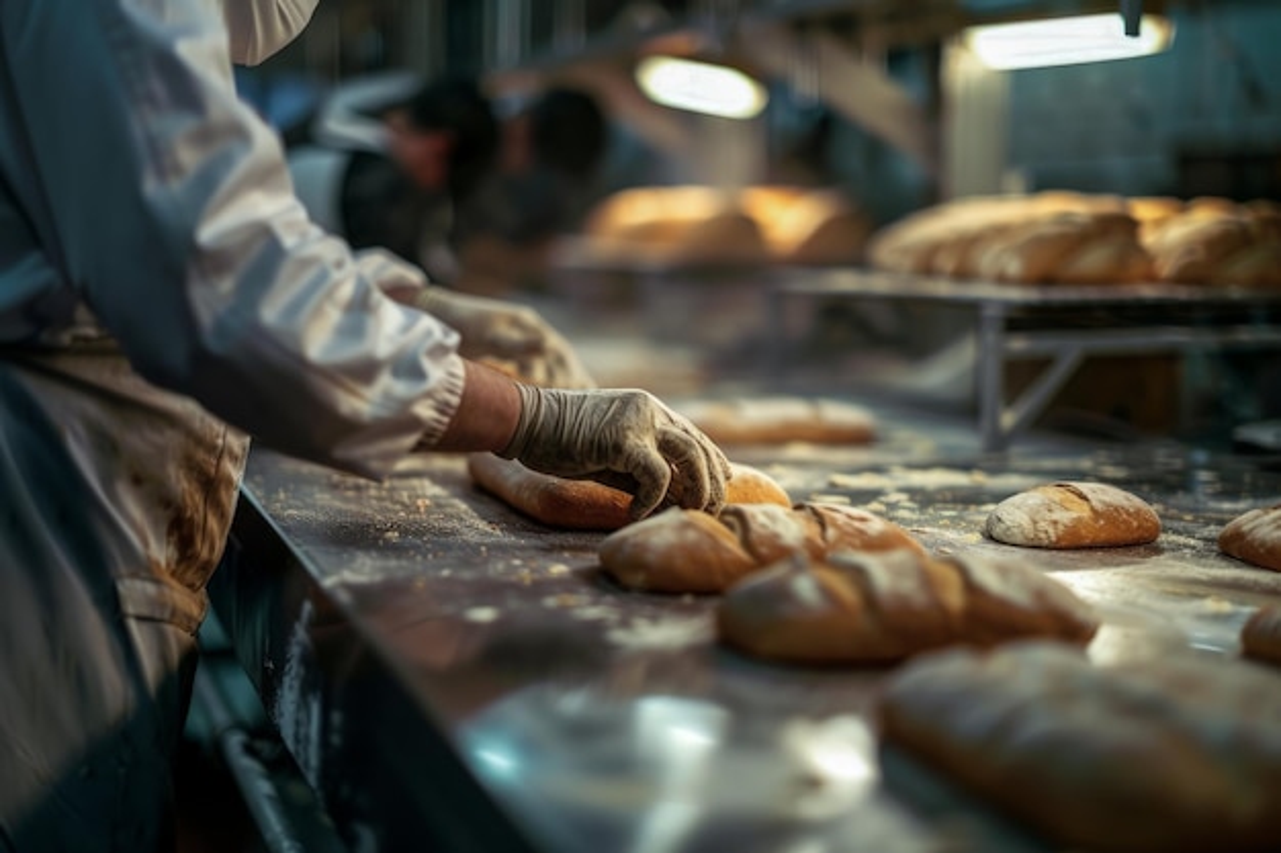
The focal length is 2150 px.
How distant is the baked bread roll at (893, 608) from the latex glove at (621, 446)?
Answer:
~0.27 m
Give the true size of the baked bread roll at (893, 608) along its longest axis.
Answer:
~0.24 m
